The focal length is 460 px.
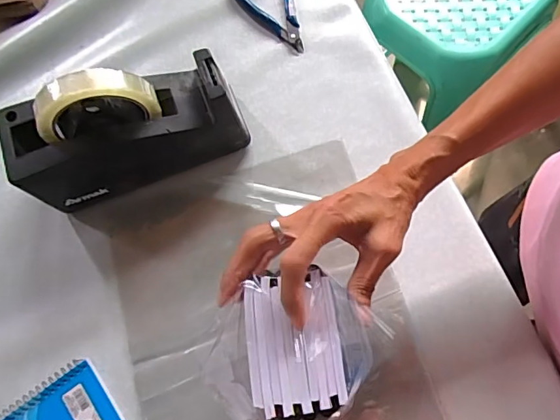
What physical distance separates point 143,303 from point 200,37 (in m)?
0.303

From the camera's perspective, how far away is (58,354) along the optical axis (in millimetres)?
449

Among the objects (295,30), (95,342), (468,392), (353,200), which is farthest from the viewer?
(295,30)

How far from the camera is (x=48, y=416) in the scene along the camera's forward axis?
17.09 inches

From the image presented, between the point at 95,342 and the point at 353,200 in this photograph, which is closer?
the point at 353,200

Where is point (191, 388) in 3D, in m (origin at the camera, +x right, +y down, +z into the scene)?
(-0.079, 0.162, 0.434)

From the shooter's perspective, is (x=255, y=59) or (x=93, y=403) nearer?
(x=93, y=403)

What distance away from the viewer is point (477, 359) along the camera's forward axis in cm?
41.1

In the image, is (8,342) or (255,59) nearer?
(8,342)

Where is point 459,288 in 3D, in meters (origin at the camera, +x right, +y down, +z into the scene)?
(0.169, 0.074, 0.427)

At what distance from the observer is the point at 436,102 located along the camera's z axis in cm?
83.1

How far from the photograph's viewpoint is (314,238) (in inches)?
11.76

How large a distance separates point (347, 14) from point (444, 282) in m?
0.325

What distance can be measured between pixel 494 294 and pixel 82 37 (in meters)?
0.527

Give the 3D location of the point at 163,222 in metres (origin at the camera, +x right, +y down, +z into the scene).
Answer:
(-0.117, 0.012, 0.478)

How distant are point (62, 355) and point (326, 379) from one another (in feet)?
0.903

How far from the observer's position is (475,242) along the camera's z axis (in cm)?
44.0

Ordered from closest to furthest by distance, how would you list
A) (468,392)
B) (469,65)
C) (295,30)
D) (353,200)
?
1. (353,200)
2. (468,392)
3. (295,30)
4. (469,65)

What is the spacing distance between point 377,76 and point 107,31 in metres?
0.316

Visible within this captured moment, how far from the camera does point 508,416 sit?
0.394 metres

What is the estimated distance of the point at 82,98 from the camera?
1.268ft

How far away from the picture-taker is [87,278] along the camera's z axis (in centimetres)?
47.0

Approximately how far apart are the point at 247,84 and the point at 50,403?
14.32 inches
